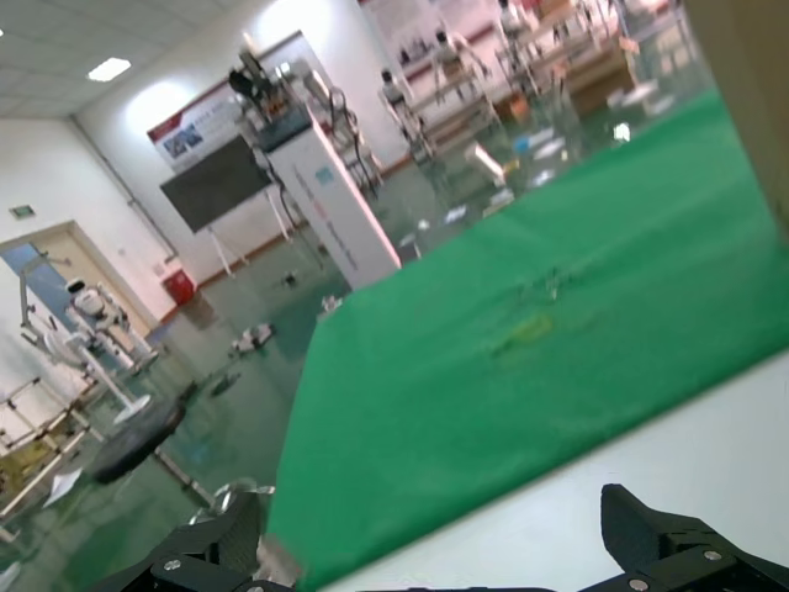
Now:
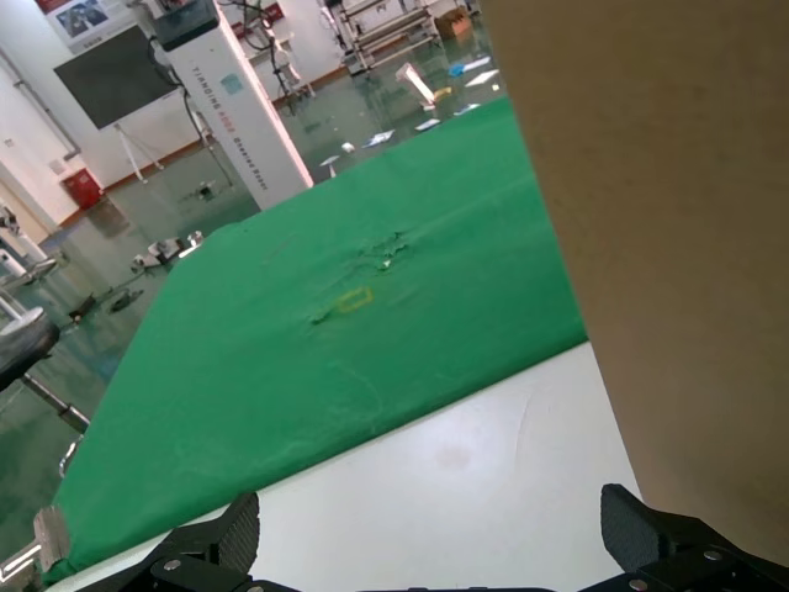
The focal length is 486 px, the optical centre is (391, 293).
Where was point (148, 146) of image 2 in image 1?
[236, 244]
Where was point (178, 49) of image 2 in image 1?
[277, 152]
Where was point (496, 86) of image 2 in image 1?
[565, 154]
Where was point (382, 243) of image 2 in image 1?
[542, 278]
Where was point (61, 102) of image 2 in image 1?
[164, 213]
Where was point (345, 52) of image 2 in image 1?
[410, 143]
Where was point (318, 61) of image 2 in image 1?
[385, 153]
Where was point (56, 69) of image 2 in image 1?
[161, 186]
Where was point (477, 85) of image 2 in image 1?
[546, 155]
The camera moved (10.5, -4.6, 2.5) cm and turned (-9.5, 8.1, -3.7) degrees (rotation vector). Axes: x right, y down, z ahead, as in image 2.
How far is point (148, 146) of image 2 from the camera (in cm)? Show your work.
Match in image 1: (236, 244)
Lens distortion: small
Corrected for the turn = (236, 244) rotated by (9.5, -8.1, 3.7) degrees = (156, 142)
Shift in x = 156 - 148 = 8 px, too small to triangulate
Estimated depth ~ 598.6 cm
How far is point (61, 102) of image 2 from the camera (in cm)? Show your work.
Match in image 1: (164, 213)
Lens distortion: small
Corrected for the turn = (164, 213) rotated by (9.5, -8.1, 3.7) degrees = (69, 97)
Shift in x = 69 - 61 = 8 px, too small to triangulate
Estimated depth ~ 562.1 cm
